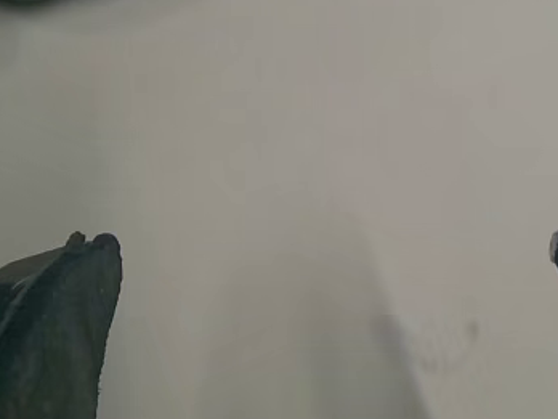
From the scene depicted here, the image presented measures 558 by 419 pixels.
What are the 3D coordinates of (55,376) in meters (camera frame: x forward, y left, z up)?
(0.073, 0.025, -0.019)

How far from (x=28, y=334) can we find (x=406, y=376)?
0.098 m

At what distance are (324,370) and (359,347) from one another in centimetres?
1.0

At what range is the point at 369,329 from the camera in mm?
151

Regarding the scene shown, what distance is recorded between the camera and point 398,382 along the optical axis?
0.144 meters

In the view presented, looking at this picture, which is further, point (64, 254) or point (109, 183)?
point (109, 183)

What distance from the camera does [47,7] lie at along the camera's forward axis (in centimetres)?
20.3

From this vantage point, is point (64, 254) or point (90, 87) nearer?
point (64, 254)

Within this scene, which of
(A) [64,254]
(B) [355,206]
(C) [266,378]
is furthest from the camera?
(B) [355,206]

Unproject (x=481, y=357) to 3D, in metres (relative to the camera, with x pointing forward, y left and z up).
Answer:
(0.149, -0.047, -0.034)

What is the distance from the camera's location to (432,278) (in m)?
0.161

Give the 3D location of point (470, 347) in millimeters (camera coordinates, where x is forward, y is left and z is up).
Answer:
(151, -45, -32)

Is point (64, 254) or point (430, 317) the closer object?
point (64, 254)

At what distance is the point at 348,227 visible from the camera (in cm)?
16.8

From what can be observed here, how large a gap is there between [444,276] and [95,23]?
13.1cm

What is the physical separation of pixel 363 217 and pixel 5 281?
11.0 cm

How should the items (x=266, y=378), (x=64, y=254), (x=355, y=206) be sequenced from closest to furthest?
1. (x=64, y=254)
2. (x=266, y=378)
3. (x=355, y=206)

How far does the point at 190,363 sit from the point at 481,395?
0.065 metres

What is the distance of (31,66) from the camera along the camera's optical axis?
18.7 centimetres

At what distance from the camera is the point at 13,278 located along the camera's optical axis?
0.076 m

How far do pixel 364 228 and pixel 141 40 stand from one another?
0.092 meters

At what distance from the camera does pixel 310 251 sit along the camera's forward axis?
162 millimetres

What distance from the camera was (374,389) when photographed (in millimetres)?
142
